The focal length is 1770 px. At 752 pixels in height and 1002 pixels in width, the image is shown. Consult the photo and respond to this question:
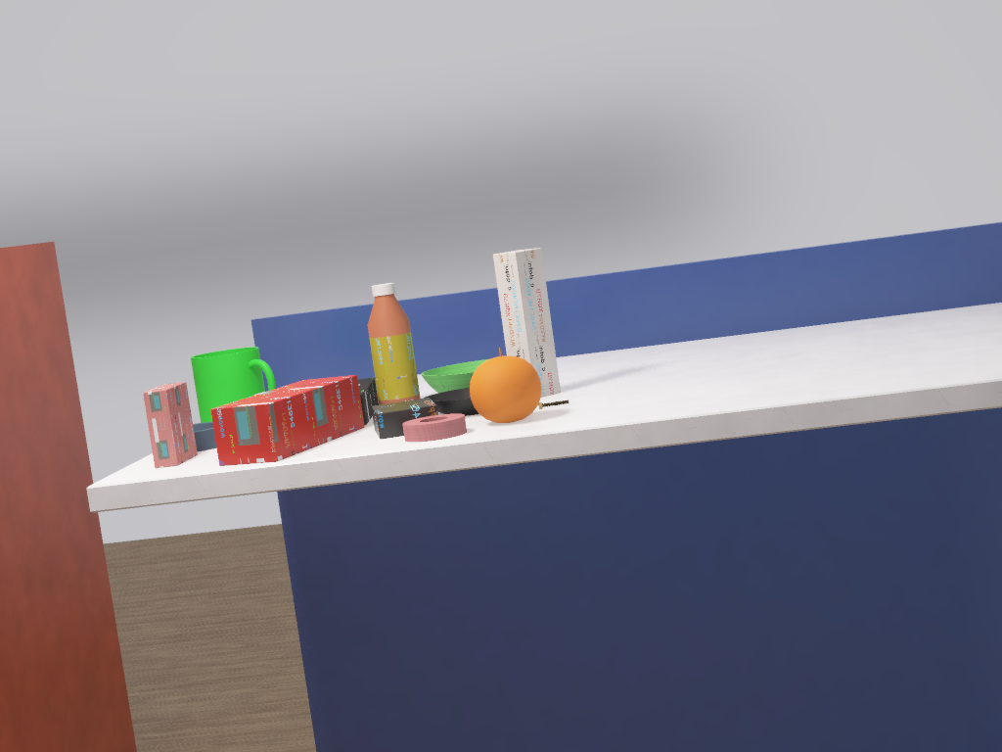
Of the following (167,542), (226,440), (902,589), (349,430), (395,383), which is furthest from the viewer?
(167,542)

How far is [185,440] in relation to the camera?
81.35 inches

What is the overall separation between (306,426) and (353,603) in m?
0.814

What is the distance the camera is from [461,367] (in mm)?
2358

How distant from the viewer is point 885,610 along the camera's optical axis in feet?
8.765

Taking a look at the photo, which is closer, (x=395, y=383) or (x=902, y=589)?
(x=395, y=383)

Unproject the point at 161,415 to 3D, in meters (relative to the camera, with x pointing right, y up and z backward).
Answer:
(-0.388, -0.045, -2.025)

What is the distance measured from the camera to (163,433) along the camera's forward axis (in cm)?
202.8

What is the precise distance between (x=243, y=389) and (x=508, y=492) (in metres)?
0.566

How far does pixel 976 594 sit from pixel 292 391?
1.171 meters

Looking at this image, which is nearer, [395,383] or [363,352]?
[395,383]

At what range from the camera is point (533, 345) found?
86.51 inches

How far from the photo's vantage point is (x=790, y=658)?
2.698m

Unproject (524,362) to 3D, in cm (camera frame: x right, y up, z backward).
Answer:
(2.7, 1.5, -199.5)

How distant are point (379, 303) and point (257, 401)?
34.2 cm

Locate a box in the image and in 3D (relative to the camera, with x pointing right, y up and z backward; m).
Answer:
[400,414], at (-0.114, -0.044, -2.019)

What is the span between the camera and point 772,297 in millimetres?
2636

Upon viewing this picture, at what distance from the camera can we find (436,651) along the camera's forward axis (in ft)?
9.073
